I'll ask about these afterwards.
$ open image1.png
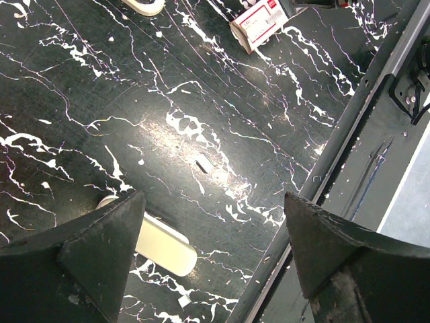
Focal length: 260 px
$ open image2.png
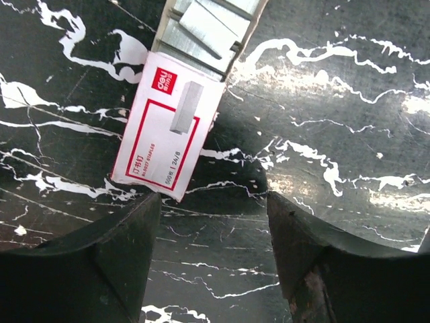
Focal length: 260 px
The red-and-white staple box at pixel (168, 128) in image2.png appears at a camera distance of 13.0 centimeters.
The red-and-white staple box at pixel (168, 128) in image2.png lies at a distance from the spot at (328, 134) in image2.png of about 8.9 centimeters.
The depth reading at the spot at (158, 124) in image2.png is 12.9 centimeters.
